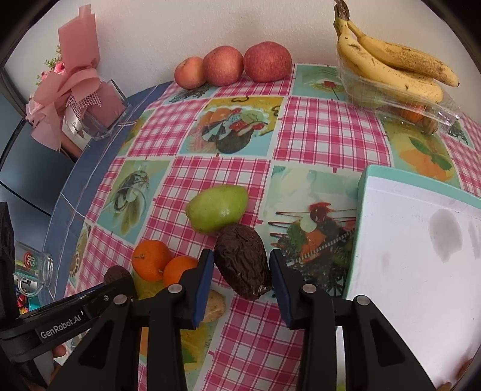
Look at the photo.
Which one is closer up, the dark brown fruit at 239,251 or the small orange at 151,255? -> The dark brown fruit
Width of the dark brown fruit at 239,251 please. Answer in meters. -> 0.033 m
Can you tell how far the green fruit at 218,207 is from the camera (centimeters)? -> 13.7 cm
